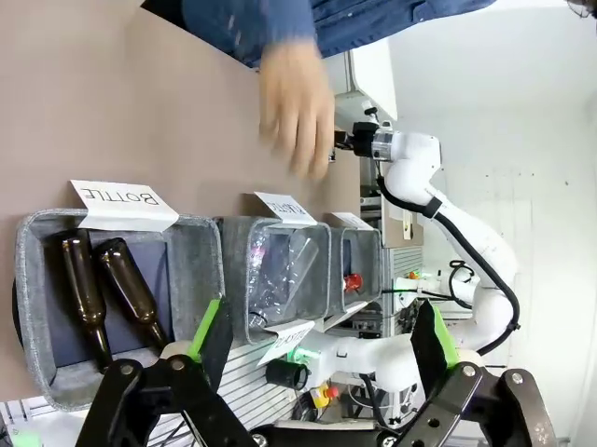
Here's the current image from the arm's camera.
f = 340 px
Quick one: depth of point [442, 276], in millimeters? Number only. 2514
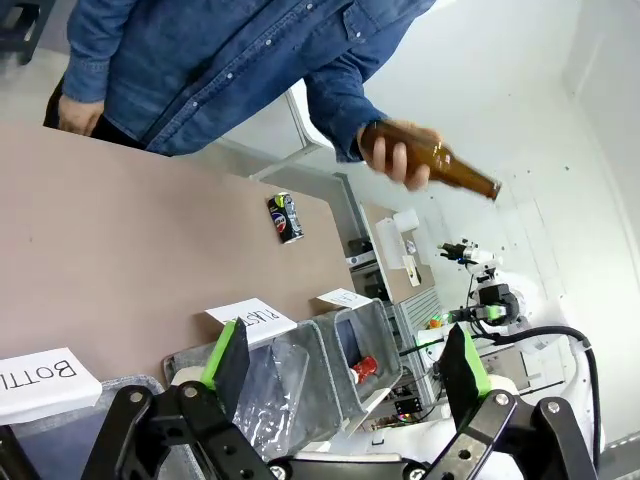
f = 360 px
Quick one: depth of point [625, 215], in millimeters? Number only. 2462
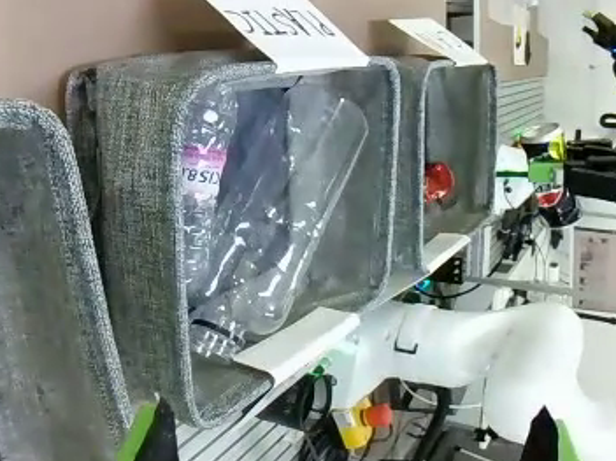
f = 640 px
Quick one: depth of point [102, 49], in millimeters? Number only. 385
